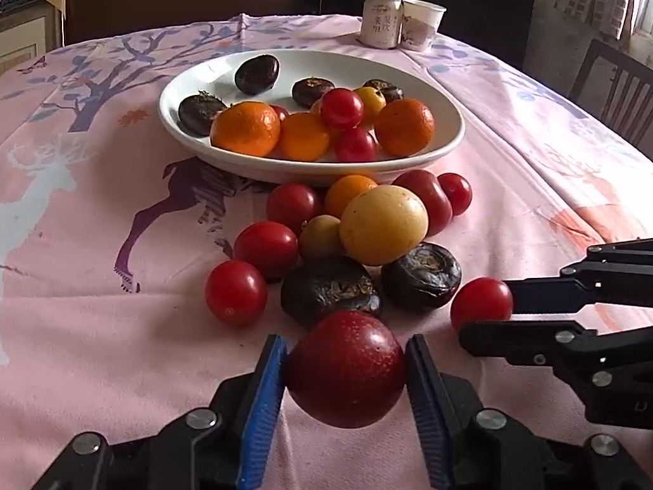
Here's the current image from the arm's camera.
the yellow fruit @ (x=383, y=224) real width: 43 millimeters.
the dark red plum @ (x=345, y=378) width (real): 36 millimeters.
camera-to-dark red plum @ (x=345, y=378) distance: 105 millimeters.
Distance (the yellow fruit @ (x=383, y=224), the chair @ (x=622, y=92)): 1005 millimeters.
which nearer the chair @ (x=622, y=92) or the yellow fruit @ (x=383, y=224): The yellow fruit.
